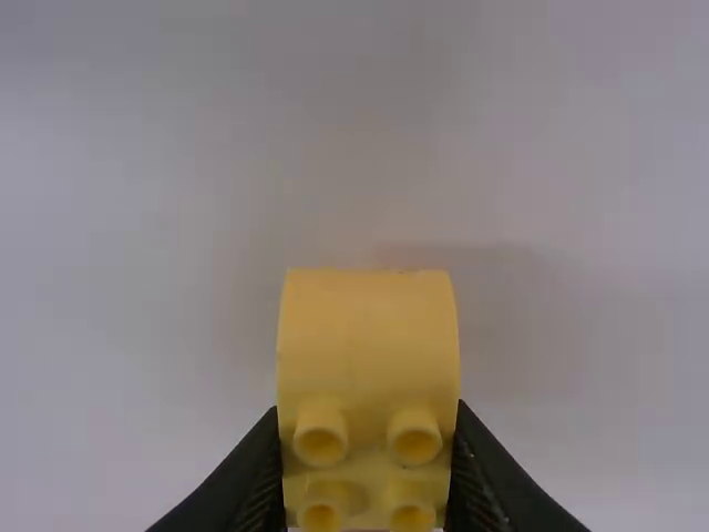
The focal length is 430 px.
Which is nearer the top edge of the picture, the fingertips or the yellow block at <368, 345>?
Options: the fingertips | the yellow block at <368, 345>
the yellow block at <368, 345>
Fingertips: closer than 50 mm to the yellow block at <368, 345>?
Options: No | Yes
Yes
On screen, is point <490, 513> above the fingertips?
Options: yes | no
no
